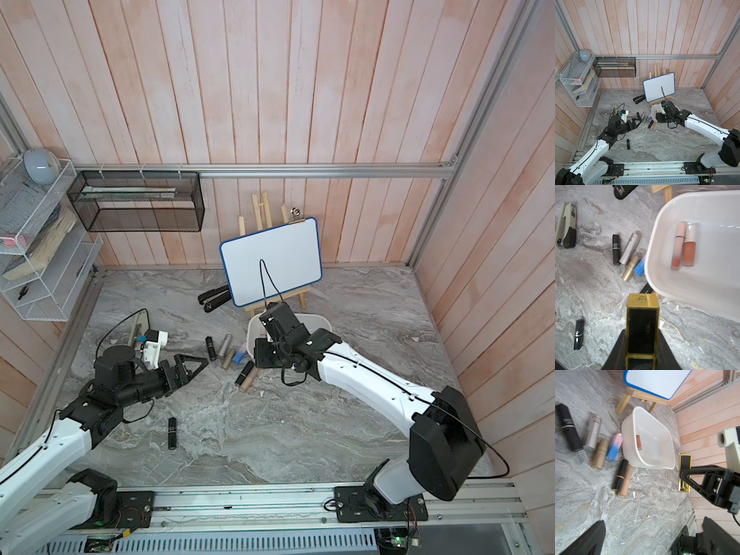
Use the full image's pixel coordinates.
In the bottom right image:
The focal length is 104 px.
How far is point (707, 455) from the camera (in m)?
0.705
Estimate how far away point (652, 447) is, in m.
0.417
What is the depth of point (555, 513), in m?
0.158
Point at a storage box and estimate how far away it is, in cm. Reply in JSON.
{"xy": [629, 449], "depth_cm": 26.1}
